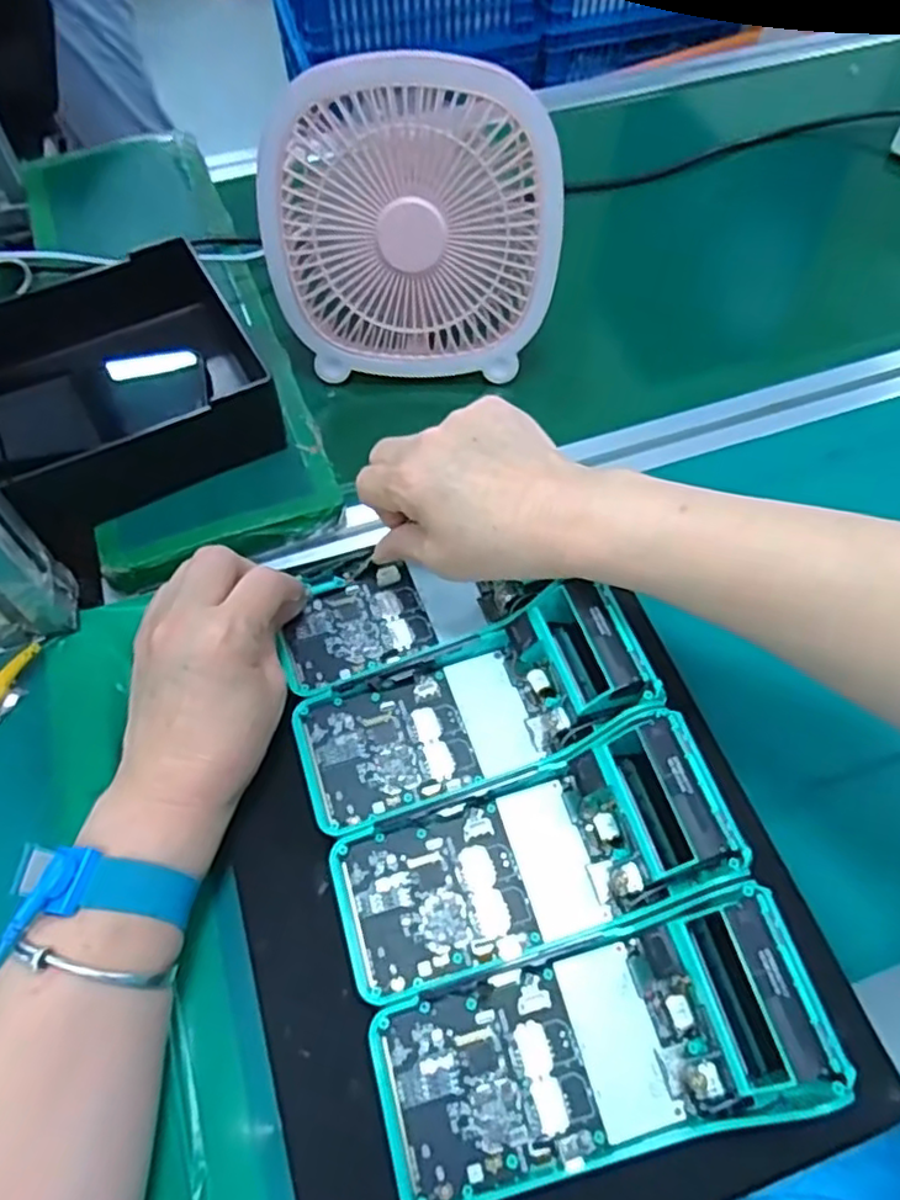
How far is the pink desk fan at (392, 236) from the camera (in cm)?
48.9
